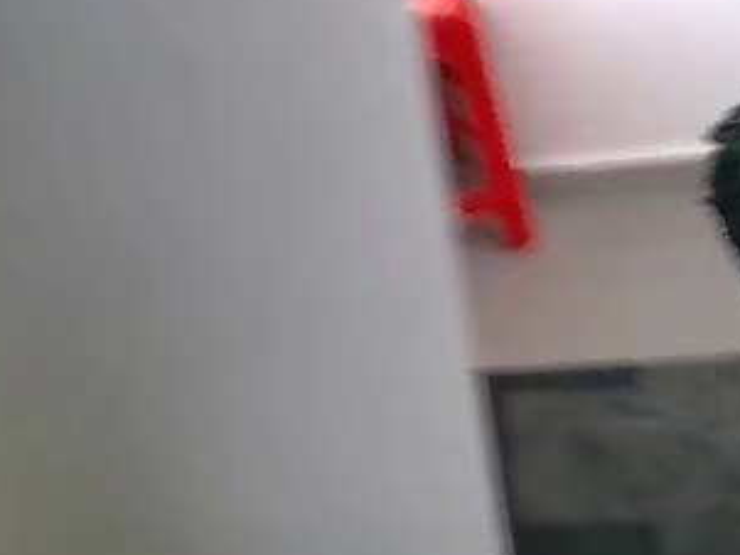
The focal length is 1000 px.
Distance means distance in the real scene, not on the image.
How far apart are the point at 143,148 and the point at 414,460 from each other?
34 millimetres

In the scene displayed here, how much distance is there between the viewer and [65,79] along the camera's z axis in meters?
0.059

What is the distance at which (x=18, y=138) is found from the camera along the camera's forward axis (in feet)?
0.196

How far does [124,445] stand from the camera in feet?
0.231

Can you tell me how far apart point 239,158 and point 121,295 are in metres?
0.012

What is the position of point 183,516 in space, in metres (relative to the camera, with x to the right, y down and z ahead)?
(-0.014, 0.017, 0.074)

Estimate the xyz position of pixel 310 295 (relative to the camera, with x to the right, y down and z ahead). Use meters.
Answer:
(-0.004, 0.001, 0.070)

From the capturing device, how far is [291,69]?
0.063 meters

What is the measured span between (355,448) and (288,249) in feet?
0.061

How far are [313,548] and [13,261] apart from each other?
34mm

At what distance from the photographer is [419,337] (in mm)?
76

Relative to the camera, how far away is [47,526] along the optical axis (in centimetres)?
7.1

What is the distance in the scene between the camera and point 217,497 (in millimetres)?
75

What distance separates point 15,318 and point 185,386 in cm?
1.3

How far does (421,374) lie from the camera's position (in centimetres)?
7.7

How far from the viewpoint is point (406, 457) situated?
80mm

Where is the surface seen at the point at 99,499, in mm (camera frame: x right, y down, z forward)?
(-19, 16, 72)
